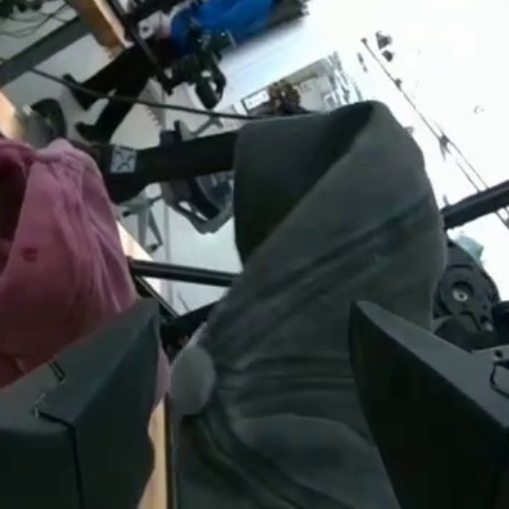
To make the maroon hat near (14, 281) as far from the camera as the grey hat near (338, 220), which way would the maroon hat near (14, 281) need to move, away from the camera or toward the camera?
toward the camera

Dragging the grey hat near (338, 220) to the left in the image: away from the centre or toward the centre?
toward the centre

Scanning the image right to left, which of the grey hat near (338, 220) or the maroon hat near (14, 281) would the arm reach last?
the maroon hat

